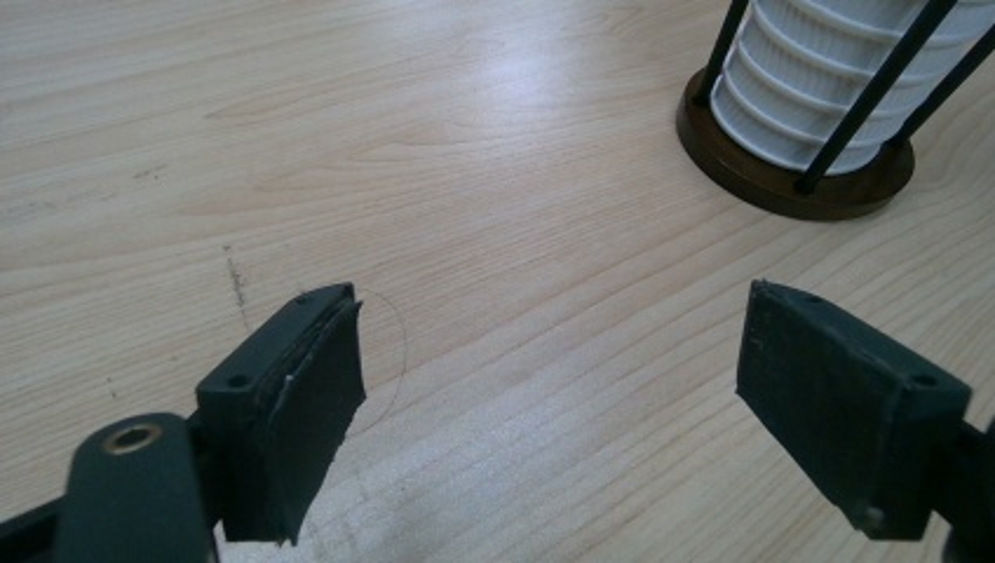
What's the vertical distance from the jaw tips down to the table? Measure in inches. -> roughly 2.4 inches
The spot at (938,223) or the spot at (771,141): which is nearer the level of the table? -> the spot at (938,223)
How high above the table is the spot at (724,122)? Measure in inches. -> roughly 0.6 inches
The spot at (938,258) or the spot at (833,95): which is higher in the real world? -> the spot at (833,95)
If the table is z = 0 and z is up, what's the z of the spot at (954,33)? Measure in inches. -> roughly 2.9 inches
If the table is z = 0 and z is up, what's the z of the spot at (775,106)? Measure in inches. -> roughly 1.4 inches
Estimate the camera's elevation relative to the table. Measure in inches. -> roughly 6.2 inches
